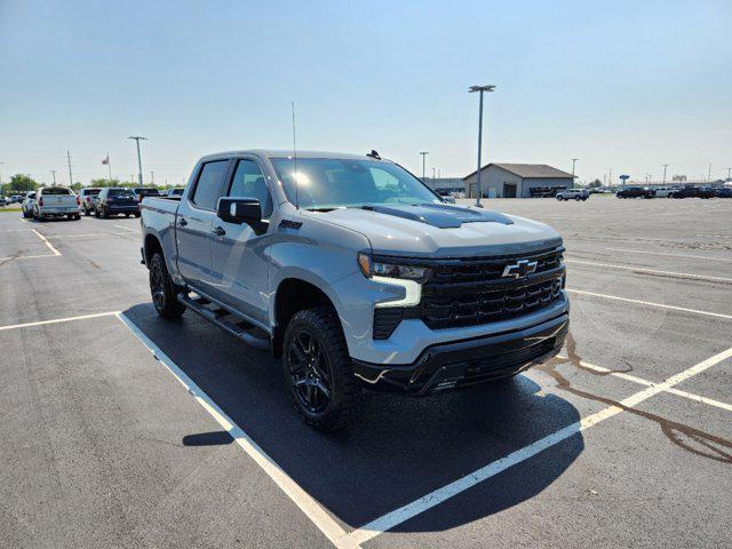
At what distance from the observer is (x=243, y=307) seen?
4293 mm

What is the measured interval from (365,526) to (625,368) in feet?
10.5

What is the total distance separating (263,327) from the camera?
13.0 ft

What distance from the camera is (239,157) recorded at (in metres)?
4.59

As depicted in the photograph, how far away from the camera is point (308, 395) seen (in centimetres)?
347

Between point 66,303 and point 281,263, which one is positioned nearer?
point 281,263

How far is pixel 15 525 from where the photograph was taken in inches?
98.3

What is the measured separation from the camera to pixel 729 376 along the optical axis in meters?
4.34

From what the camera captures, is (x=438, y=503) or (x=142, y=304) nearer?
(x=438, y=503)

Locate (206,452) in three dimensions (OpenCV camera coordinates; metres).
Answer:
(-1.04, 1.15, 3.17)

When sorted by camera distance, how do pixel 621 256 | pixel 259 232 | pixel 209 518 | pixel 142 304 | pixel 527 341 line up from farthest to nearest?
pixel 621 256, pixel 142 304, pixel 259 232, pixel 527 341, pixel 209 518

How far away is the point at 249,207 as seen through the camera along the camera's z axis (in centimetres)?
346

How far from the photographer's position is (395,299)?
279 centimetres

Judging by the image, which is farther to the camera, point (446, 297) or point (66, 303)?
point (66, 303)

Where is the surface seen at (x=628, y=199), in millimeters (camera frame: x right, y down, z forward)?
(34628, -9883, 64375)

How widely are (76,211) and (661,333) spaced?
101 ft

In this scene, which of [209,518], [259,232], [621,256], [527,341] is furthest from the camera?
[621,256]

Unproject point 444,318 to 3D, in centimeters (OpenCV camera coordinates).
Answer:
(46, 26, 287)

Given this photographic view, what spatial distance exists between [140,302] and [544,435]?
6.29m

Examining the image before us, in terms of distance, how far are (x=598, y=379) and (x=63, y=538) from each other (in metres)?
4.04

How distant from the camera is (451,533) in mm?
2426

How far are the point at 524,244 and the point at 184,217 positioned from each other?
12.3 feet

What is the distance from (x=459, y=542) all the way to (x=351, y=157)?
3465 mm
